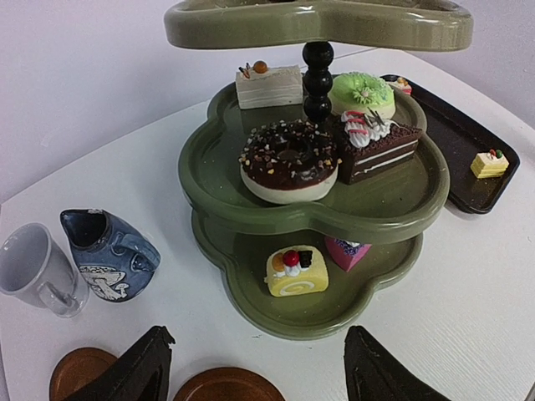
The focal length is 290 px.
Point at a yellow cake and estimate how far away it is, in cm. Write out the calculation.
Position in the image: (288, 279)
Edge pixels: (266, 275), (325, 266)
Span in pixels = √((325 - 266)² + (275 - 266)²) = 60 px
Actual span ≈ 5.6 cm
Distance from the camera = focal length × actual span / span in pixels = 290 × 5.6 / 60 = 27.1 cm
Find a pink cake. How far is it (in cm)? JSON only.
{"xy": [346, 254], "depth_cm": 27.9}
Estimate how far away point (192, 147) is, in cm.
23.1
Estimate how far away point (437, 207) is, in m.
0.167
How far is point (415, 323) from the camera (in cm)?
24.8
